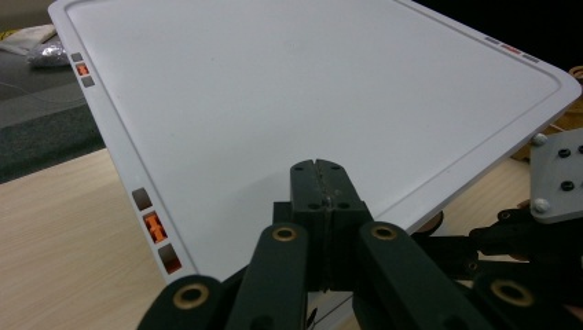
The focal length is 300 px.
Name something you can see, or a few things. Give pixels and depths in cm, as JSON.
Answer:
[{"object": "lid", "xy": [310, 95], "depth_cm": 16.6}]

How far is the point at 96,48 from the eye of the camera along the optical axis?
0.590 ft

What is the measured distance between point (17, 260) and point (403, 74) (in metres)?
0.342

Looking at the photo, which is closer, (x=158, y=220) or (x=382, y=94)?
(x=158, y=220)

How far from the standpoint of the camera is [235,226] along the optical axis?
0.099 meters

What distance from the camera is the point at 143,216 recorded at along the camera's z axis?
96 mm

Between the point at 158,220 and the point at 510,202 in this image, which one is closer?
the point at 158,220

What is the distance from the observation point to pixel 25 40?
5.126 ft

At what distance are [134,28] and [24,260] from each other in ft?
0.729

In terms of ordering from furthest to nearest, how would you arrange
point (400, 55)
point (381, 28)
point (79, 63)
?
point (381, 28) → point (400, 55) → point (79, 63)

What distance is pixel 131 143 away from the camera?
0.406ft

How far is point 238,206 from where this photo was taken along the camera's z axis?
10.5 cm

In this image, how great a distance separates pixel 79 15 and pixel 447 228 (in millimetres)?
360

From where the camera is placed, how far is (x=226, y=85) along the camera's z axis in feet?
0.552

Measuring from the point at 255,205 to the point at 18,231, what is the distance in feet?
0.965

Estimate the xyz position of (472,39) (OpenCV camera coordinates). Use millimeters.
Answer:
(125, -87, 205)

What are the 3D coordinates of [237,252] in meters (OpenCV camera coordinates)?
(-0.017, 0.027, 0.093)

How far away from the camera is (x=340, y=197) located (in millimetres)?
82
